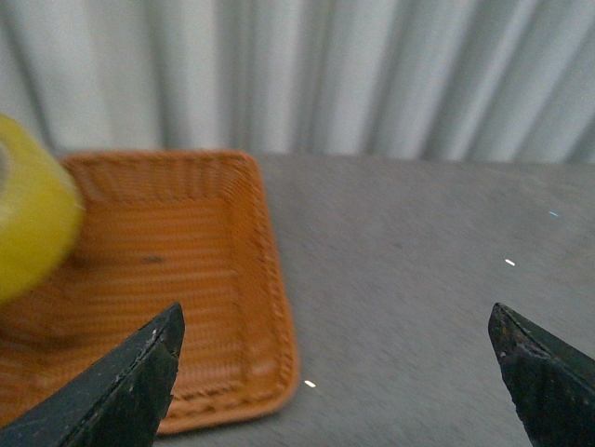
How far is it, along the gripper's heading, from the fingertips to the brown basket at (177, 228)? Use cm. Still 29.9 centimeters.
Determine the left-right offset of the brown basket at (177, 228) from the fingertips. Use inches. Approximately 5.9 inches left.
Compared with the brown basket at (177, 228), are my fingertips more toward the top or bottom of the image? The fingertips are closer to the bottom edge than the brown basket at (177, 228).
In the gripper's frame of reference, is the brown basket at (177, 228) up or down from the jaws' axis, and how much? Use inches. Move 5.8 inches down.
